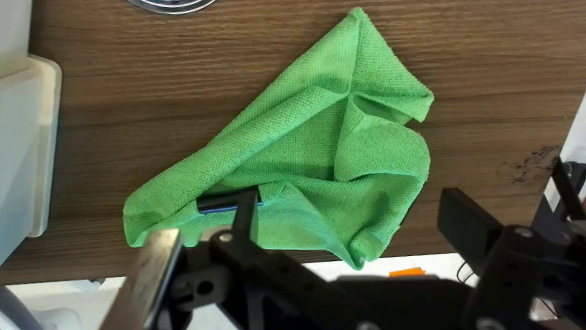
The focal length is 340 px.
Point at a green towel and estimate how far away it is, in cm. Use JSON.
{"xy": [293, 146], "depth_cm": 26.2}
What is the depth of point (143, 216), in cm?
27.2
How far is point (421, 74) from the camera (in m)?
0.26
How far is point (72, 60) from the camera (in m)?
0.23
